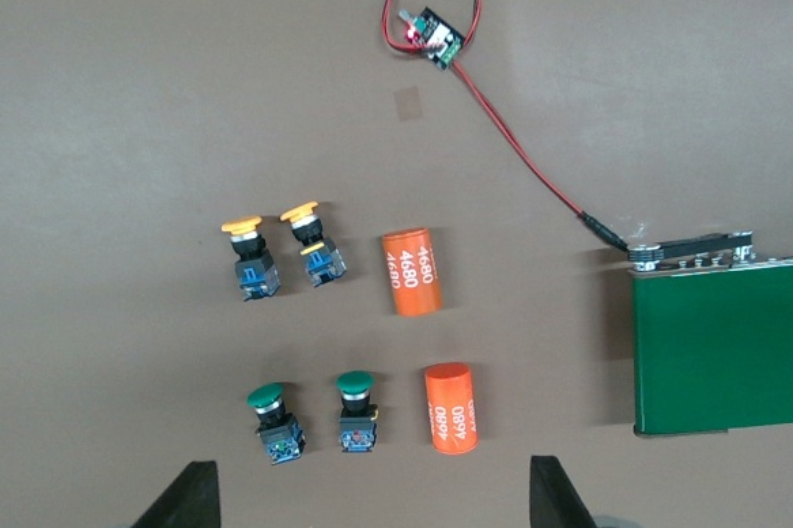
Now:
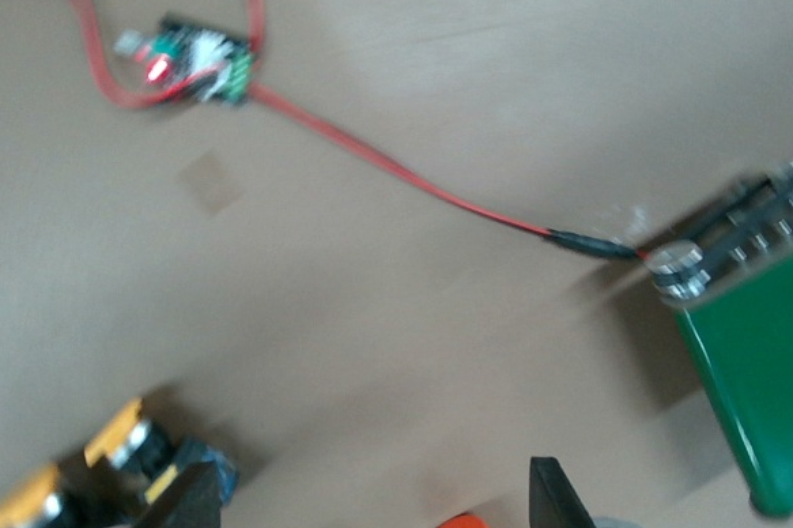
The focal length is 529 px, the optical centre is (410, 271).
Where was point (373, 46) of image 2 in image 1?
[527, 67]
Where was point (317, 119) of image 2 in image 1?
[480, 93]
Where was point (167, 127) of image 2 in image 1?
[400, 65]
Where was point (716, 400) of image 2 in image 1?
[636, 343]
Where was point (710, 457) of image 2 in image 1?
[624, 408]
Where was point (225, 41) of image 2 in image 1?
[450, 33]
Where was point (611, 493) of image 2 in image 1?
[553, 397]
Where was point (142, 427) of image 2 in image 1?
[312, 217]
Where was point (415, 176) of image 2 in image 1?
[519, 147]
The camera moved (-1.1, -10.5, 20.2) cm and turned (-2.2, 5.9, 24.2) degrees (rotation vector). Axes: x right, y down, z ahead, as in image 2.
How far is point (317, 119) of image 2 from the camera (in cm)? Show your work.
Match in image 1: (480, 93)
Lens distortion: small
Corrected for the turn = (480, 93) rotated by (2.2, -5.9, -24.2) degrees = (343, 69)
Shift in y = 69 − 119 = -50 px
Pixels from centre = 69 − 271 = -202 px
Depth = (focal length × move down − pixels from centre × move ahead) ÷ shift = (529 × (-10.5) − (-202) × 20.2) ÷ (-50) = (-5554.5 − (-4080.4)) ÷ (-50) = -1474.1 ÷ (-50) = 29.5 cm
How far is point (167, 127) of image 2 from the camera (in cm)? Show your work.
Match in image 1: (400, 65)
Lens distortion: small
Corrected for the turn = (400, 65) rotated by (2.2, -5.9, -24.2) degrees = (255, 73)
Shift in x = 255 − 167 = 88 px
Pixels from centre = 255 − 410 = -155 px
Depth = (focal length × move right − pixels from centre × move ahead) ÷ shift = (529 × (-1.1) − (-155) × 20.2) ÷ 88 = (-581.9 − (-3131)) ÷ 88 = 2549.1 ÷ 88 = 29.0 cm
